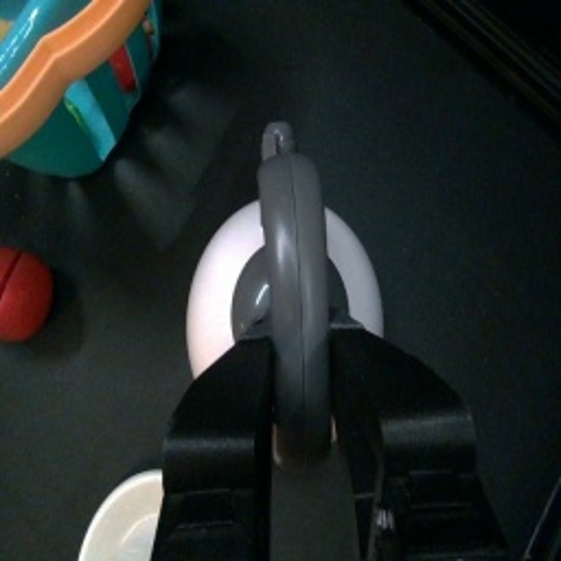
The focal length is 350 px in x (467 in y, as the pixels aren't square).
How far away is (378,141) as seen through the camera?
0.754 ft

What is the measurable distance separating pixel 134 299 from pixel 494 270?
8.92 inches

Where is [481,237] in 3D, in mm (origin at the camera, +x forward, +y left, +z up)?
(219, -128, 20)

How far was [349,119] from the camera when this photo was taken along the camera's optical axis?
9.15 inches

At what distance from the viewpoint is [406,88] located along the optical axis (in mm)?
236

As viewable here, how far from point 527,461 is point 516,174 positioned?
135 millimetres

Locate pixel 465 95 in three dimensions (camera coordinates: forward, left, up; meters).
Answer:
(0.236, -0.127, 0.095)

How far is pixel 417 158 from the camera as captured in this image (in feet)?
0.748

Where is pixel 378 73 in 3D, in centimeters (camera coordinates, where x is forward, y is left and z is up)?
(23.8, -6.7, 10.7)

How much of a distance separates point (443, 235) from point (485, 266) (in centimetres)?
2.9

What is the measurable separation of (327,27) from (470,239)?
148mm

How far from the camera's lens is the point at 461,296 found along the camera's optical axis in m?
0.214

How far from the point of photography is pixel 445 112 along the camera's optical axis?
0.233 m

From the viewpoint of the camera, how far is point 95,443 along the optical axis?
0.202 metres

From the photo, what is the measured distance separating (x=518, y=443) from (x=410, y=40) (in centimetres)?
21.0

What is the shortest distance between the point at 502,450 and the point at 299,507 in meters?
0.122

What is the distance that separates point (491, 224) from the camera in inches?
8.69

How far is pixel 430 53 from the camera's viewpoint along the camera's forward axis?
241mm
